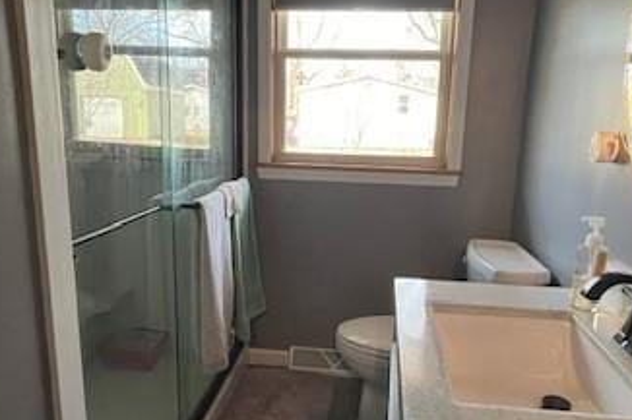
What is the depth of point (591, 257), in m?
1.263
